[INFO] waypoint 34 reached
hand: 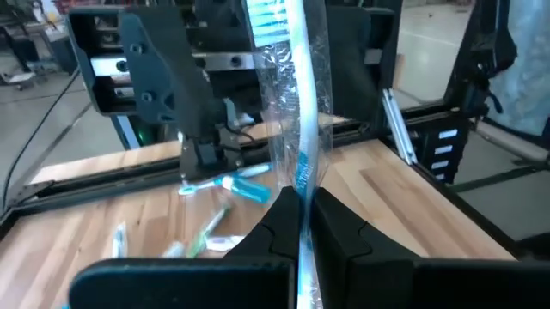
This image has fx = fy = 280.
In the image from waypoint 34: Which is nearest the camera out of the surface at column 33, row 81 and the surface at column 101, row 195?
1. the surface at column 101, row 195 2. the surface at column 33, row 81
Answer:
1. the surface at column 101, row 195
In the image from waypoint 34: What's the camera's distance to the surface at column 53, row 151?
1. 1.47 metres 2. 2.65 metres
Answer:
2. 2.65 metres
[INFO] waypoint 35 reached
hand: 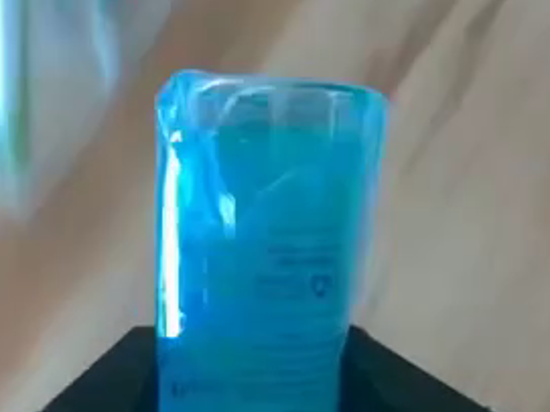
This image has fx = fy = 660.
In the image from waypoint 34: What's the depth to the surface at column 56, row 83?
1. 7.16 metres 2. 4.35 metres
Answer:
2. 4.35 metres
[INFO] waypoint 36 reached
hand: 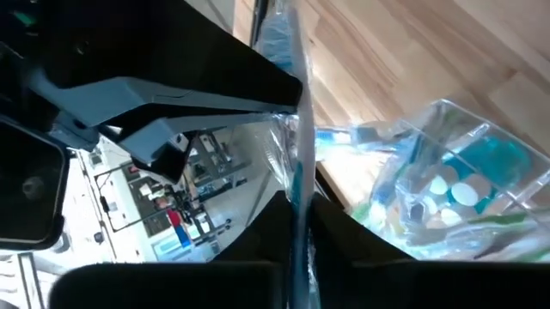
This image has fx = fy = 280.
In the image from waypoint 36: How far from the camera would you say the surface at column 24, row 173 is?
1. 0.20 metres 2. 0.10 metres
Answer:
2. 0.10 metres
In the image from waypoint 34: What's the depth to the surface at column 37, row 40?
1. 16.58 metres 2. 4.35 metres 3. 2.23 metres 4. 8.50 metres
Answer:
2. 4.35 metres
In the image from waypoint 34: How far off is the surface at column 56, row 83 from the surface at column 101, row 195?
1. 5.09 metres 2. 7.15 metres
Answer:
1. 5.09 metres
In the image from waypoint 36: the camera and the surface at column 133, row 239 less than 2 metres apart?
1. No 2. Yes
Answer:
1. No
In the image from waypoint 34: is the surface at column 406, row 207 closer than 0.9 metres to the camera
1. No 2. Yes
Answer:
2. Yes
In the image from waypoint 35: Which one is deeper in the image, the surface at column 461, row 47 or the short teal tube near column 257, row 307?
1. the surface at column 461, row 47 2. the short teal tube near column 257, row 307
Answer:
1. the surface at column 461, row 47
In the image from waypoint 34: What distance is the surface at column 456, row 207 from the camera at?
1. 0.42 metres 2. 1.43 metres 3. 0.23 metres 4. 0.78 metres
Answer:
1. 0.42 metres
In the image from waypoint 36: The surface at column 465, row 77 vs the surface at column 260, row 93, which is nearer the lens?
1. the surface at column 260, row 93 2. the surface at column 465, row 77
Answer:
1. the surface at column 260, row 93
